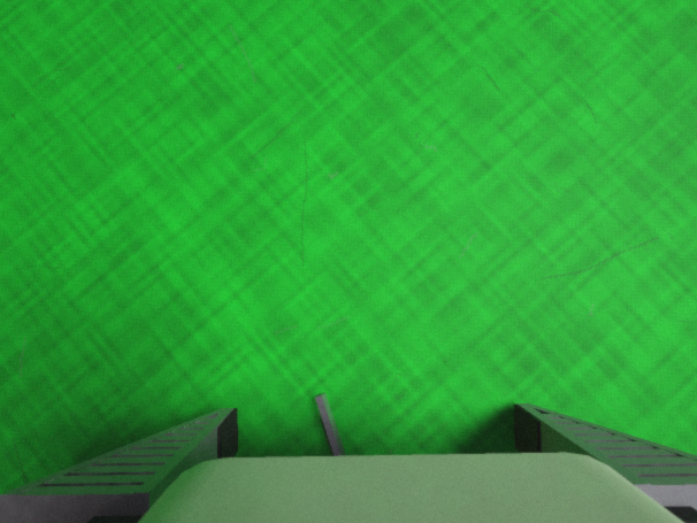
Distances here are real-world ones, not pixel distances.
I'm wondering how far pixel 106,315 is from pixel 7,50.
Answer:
0.120 metres
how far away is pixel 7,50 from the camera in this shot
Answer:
0.162 metres
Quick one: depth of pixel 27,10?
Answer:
0.164 metres
